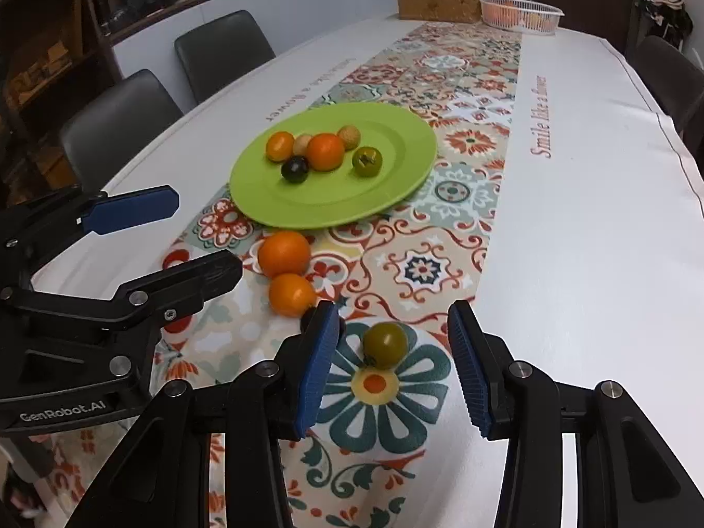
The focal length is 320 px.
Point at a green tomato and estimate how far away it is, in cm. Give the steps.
Pixel: (385, 344)
Edge pixels: (361, 346), (408, 346)
Apparent span = 408 - 361 = 47 px
Real span: about 2.7 cm
Depth = focal length * real span / apparent span = 320 * 2.7 / 47 = 18.4 cm
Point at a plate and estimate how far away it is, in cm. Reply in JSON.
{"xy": [389, 181], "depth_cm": 28.6}
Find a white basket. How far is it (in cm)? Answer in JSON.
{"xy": [521, 15], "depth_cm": 70.0}
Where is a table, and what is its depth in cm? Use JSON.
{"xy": [597, 228], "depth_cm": 24.5}
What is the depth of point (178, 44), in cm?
77.8
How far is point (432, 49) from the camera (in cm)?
61.1
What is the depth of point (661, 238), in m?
0.227
